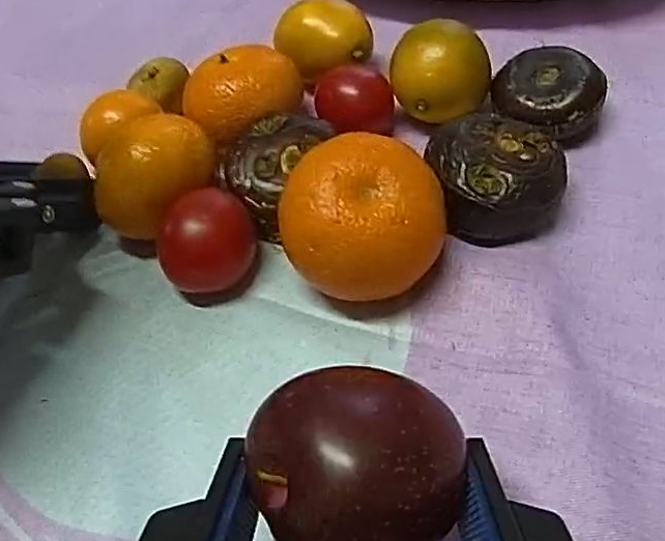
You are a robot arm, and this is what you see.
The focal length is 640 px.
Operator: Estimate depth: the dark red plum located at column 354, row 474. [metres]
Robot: ~0.095 metres
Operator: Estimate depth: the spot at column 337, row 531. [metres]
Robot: ~0.095 metres
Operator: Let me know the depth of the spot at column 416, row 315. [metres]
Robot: ~0.177 metres
